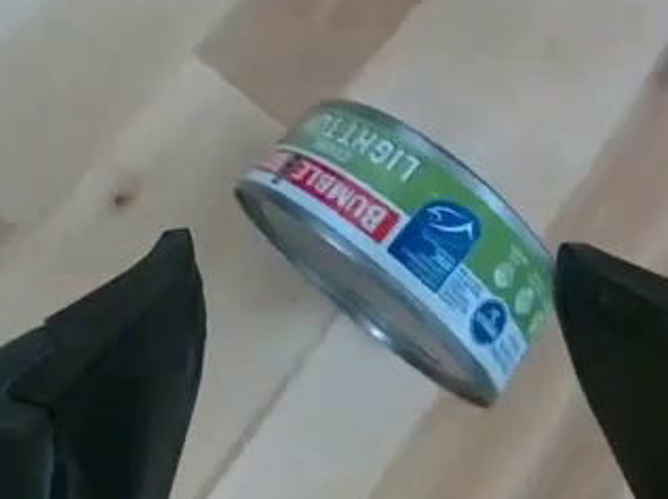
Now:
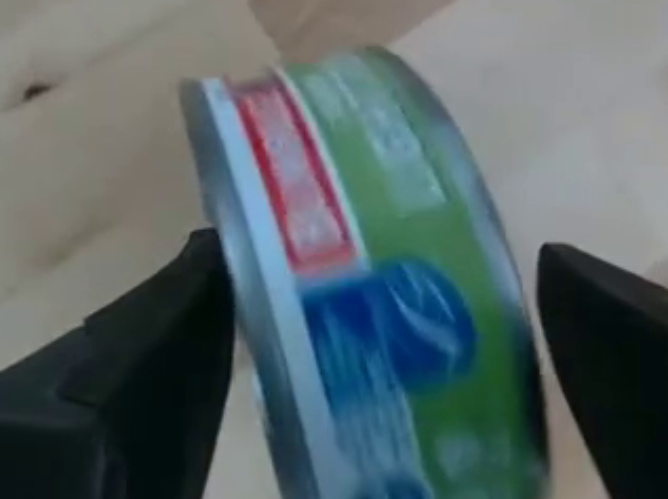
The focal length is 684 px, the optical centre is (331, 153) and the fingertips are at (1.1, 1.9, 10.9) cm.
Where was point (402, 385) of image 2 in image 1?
[458, 260]
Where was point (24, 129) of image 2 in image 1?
[123, 226]
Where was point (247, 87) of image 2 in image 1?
[285, 168]
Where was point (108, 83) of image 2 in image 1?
[169, 177]
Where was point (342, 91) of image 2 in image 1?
[339, 142]
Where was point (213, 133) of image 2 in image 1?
[288, 201]
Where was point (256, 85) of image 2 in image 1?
[288, 163]
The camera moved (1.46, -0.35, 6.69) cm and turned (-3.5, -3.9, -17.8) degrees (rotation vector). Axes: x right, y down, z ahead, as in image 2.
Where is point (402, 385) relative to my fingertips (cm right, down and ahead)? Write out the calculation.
In image 1: (458, 260)
Lens distortion: small
With the camera's turn undone = (458, 260) rotated by (3.5, 3.9, 17.8) degrees = (472, 260)
Disparity in y = 260 - 385 = -125 px
Pixels from centre = 260 - 153 = 107 px
Depth = (focal length × move down - pixels from centre × move ahead) / disparity = (684 × (-0.35) - 107 × 6.69) / (-125) = (-239.4 - 715.83) / (-125) = -955.23 / (-125) = 7.6 cm
Right of the camera = (x - centre x) × depth / focal length = (402 - 331) × 7.6 / 684 = 0.8 cm
Down from the camera = (y - centre y) × depth / focal length = (385 - 153) × 7.6 / 684 = 2.6 cm
Offset = (right, down, depth) - fingertips = (0.8, 2.6, 7.6) - (1.1, 1.9, 10.9) = (-0.3, 0.7, -3.3) cm
Between the fingers? maybe
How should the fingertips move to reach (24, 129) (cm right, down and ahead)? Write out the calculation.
In image 1: (123, 226)
Lens distortion: small
With the camera's turn undone = (123, 226) rotated by (3.5, 3.9, 17.8) degrees = (167, 125)
Disparity in x = 167 - 24 = 143 px
Pixels from centre = 167 - 331 = -164 px
Depth = (focal length × move right - pixels from centre × move ahead) / disparity = (684 × 1.46 - (-164) × 6.69) / 143 = (998.64 - (-1097.16)) / 143 = 2095.8 / 143 = 14.7 cm
Right of the camera = (x - centre x) × depth / focal length = (24 - 331) × 14.7 / 684 = -6.6 cm
Down from the camera = (y - centre y) × depth / focal length = (129 - 153) × 14.7 / 684 = -0.5 cm
Offset = (right, down, depth) - fingertips = (-6.6, -0.5, 14.7) - (1.1, 1.9, 10.9) = (-7.7, -2.4, 3.8) cm
Between the fingers? no
